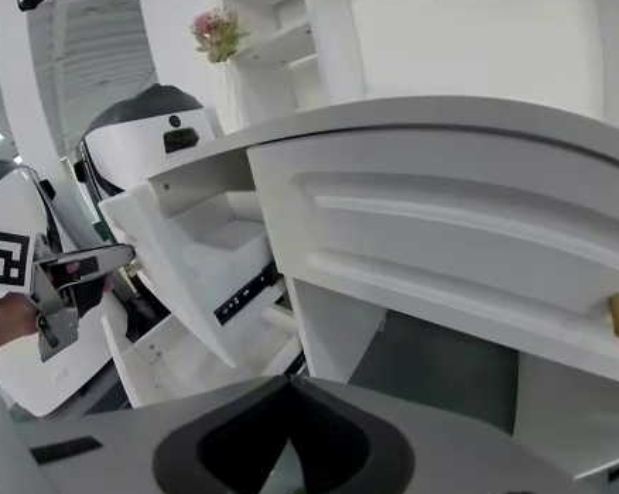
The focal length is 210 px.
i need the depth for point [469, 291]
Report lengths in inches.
5.3 in

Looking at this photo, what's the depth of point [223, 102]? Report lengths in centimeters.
46.9 cm

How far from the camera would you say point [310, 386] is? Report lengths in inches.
3.3 in

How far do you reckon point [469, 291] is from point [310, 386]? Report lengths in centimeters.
13.1 cm

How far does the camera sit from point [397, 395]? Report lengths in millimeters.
602 mm

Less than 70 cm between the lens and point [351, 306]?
Yes

